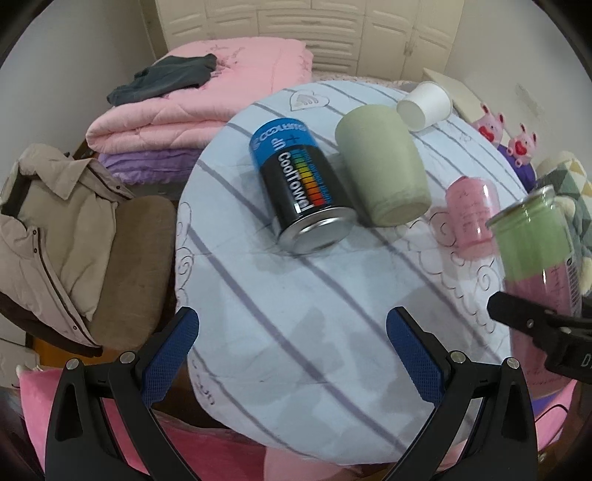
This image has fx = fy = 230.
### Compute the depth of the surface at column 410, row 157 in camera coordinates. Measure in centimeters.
approx. 16.9 centimeters

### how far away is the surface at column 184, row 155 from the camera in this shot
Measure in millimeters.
approx. 746 millimeters

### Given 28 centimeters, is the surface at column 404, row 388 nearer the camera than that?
yes

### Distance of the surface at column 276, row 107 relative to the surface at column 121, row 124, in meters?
approx. 0.753 meters

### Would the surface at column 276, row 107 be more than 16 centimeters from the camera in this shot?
yes

